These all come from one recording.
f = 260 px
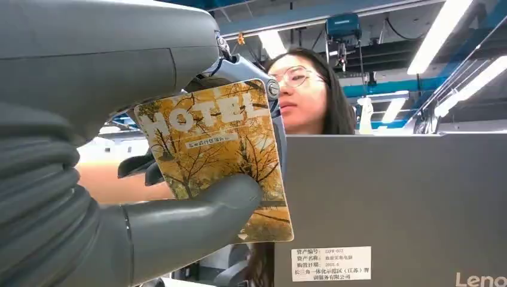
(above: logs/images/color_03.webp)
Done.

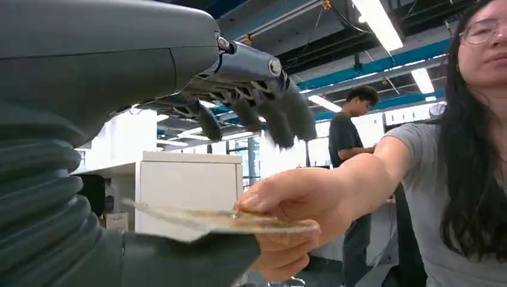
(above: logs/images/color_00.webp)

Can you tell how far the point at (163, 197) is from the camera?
About 37.5 cm
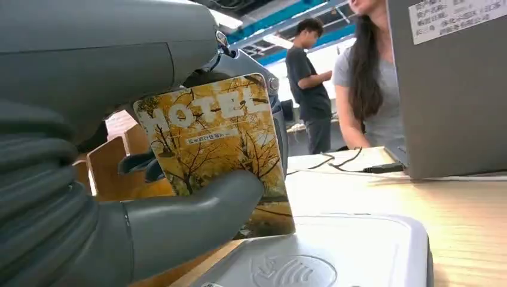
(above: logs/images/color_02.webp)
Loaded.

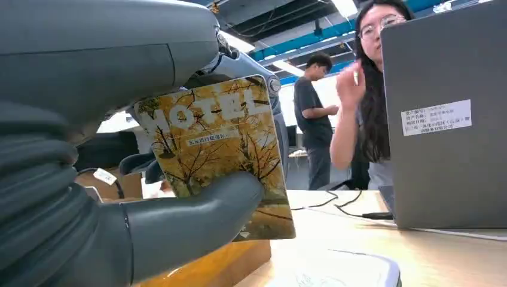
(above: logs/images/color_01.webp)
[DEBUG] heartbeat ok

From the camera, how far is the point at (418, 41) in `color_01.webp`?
About 26.4 cm
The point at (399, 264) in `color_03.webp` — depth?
About 18.8 cm
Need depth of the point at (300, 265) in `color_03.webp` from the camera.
About 19.8 cm
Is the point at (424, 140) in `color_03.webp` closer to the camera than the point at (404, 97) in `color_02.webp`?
Yes
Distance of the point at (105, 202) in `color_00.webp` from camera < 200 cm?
Yes
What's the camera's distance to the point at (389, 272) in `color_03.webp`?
About 18.9 cm
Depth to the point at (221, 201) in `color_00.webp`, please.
About 44.4 cm
